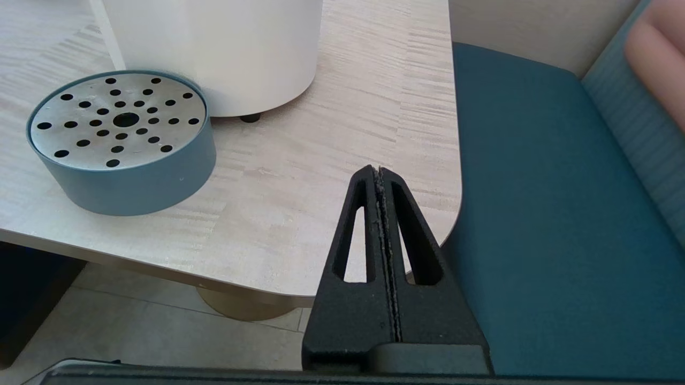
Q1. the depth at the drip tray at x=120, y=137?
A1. 24.2 cm.

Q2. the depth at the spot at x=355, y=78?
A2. 41.2 cm.

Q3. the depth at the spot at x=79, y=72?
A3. 35.8 cm.

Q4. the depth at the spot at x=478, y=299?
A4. 55.9 cm.

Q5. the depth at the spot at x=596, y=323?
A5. 55.0 cm.

